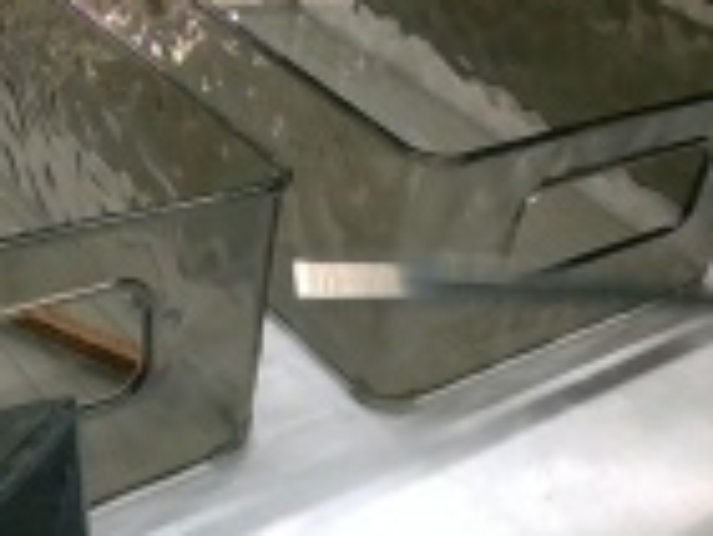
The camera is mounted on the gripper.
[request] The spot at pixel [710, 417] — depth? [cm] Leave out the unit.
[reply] 31.3
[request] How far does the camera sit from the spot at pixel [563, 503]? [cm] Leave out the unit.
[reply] 27.3
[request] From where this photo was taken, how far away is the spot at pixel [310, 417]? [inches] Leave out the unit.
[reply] 11.3
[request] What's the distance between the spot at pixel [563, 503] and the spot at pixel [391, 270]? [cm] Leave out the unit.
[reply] 7.4
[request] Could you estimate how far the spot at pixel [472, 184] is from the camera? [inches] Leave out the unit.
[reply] 10.3
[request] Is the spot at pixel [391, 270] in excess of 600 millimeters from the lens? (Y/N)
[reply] N.
